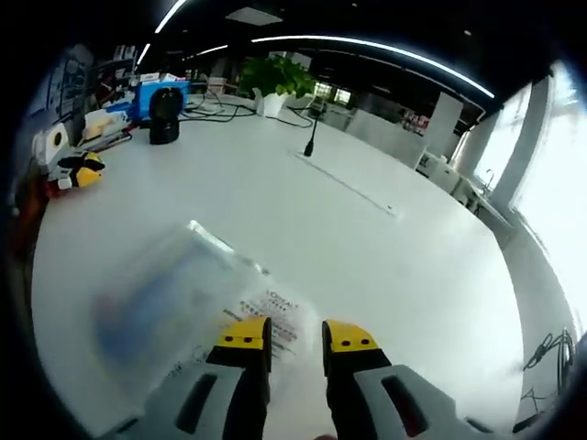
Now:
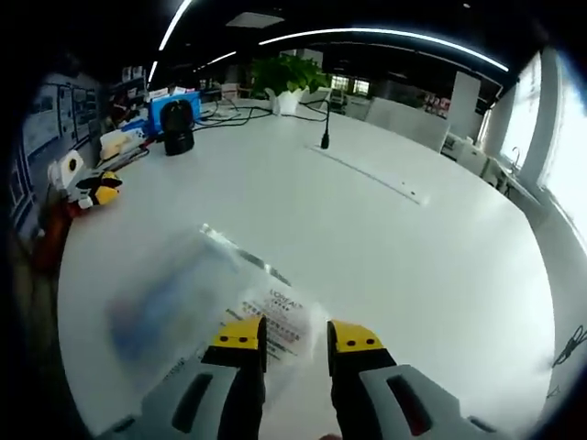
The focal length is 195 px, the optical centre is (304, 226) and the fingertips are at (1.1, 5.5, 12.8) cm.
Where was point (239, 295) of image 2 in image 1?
[236, 295]
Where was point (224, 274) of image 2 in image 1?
[218, 273]
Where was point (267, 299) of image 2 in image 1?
[264, 299]
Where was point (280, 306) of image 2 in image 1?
[277, 306]
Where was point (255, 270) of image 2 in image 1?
[249, 271]
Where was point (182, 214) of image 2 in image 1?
[168, 208]
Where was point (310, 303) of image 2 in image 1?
[305, 304]
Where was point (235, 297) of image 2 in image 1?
[232, 297]
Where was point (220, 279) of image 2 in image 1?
[214, 278]
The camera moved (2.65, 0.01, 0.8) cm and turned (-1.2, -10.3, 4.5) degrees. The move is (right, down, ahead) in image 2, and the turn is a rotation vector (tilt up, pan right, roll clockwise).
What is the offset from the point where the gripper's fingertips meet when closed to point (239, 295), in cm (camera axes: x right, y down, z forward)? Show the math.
Match in image 1: (236, 295)
Lens distortion: small
Without the rotation = (236, 295) rotated by (1.2, 10.3, -4.5) degrees = (279, 291)
Parallax in x = 279 − 239 = 40 px
Pixels from centre = 279 − 304 = -25 px
Depth = (focal length × move right − pixels from centre × move ahead) / parallax = (195 × 2.65 − (-25) × 0.8) / 40 = (516.75 − (-20)) / 40 = 536.75 / 40 = 13.4 cm
Right of the camera ≈ -4.8 cm
Down from the camera ≈ 5.2 cm
From the fingertips = (right, down, depth) − fingertips = (-4.8, 5.2, 13.4) − (1.1, 5.5, 12.8) = (-5.9, -0.3, 0.6) cm
Between the fingers? no
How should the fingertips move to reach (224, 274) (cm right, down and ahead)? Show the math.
Match in image 1: (218, 273)
Lens distortion: small
Without the rotation = (218, 273) rotated by (1.2, 10.3, -4.5) degrees = (261, 271)
Parallax in x = 261 − 224 = 37 px
Pixels from centre = 261 − 304 = -43 px
Depth = (focal length × move right − pixels from centre × move ahead) / parallax = (195 × 2.65 − (-43) × 0.8) / 37 = (516.75 − (-34.4)) / 37 = 551.15 / 37 = 14.9 cm
Right of the camera ≈ -6.6 cm
Down from the camera ≈ 4.0 cm
From the fingertips = (right, down, depth) − fingertips = (-6.6, 4.0, 14.9) − (1.1, 5.5, 12.8) = (-7.7, -1.5, 2.1) cm
Between the fingers? no
